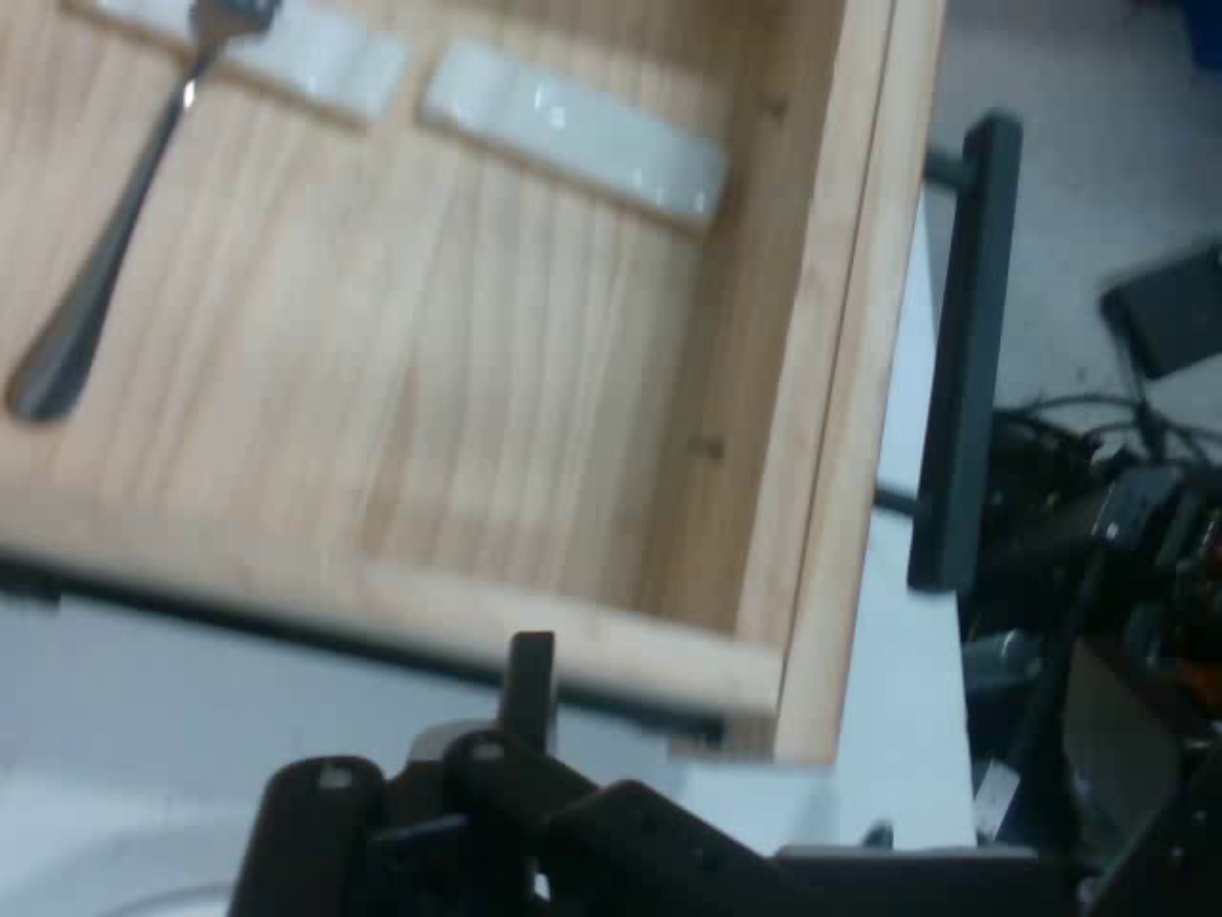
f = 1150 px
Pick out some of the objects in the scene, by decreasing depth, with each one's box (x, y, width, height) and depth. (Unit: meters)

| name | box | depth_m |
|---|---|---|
| white rectangular block | [424, 40, 305, 187] | 0.435 |
| white rectangular block | [71, 0, 338, 122] | 0.419 |
| wooden drawer | [0, 0, 943, 760] | 0.401 |
| metal fork | [6, 0, 275, 424] | 0.376 |

